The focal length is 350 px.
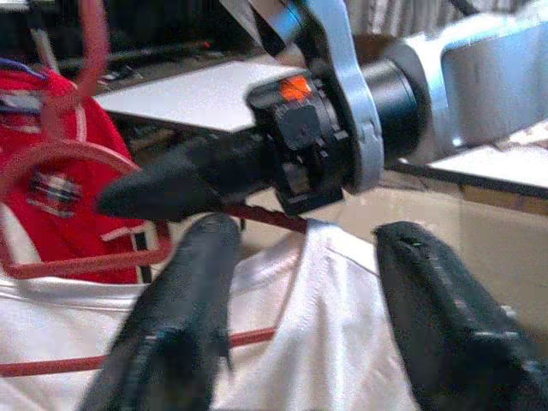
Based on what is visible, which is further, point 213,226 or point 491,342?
point 213,226

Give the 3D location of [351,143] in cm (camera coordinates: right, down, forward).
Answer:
(3.1, -2.6, 14.6)

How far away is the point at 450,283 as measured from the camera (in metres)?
0.067

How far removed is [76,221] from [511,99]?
0.756 m

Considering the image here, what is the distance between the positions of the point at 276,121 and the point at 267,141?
0.048 ft

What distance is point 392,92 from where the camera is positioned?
0.151 m

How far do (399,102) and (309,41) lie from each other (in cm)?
4.7

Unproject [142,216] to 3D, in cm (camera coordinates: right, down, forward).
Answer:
(-6.2, 0.5, 15.8)

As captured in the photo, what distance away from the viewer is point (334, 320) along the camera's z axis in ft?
0.605

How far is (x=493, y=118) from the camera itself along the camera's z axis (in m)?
0.150

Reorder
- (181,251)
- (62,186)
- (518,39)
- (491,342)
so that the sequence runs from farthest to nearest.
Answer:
1. (62,186)
2. (518,39)
3. (181,251)
4. (491,342)

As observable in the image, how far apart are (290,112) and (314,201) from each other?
5.0cm

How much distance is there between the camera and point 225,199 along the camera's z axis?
157mm

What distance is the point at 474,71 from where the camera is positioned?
0.143m

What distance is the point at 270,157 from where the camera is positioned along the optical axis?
151mm

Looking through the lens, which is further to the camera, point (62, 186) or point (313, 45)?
point (62, 186)

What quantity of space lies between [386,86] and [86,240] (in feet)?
2.401

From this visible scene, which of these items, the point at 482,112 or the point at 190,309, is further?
the point at 482,112

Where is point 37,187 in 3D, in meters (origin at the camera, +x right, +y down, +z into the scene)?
(-0.457, -0.034, 0.653)

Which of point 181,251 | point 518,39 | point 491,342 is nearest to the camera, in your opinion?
point 491,342

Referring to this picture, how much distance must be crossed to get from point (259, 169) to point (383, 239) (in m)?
0.073

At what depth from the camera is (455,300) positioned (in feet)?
0.209

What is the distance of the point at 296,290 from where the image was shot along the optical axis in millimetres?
181
